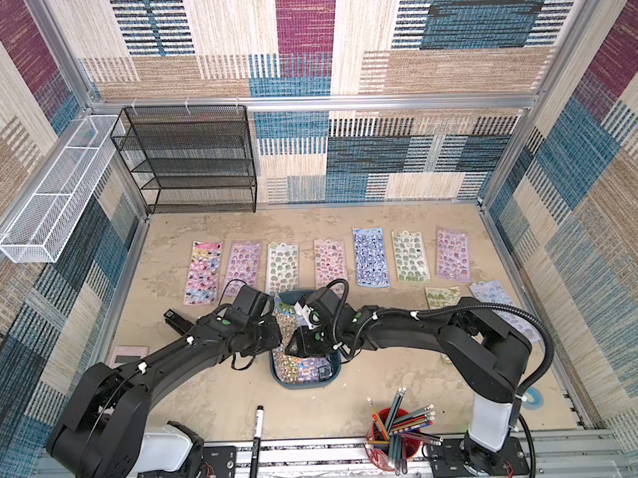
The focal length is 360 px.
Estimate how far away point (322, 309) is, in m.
0.742
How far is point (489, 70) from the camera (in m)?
0.915
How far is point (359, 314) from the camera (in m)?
0.711
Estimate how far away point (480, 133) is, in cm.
106.7
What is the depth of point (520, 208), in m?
1.088
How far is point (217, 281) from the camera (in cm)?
103.2
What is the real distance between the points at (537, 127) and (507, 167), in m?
0.156
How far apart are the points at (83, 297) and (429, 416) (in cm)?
86.6
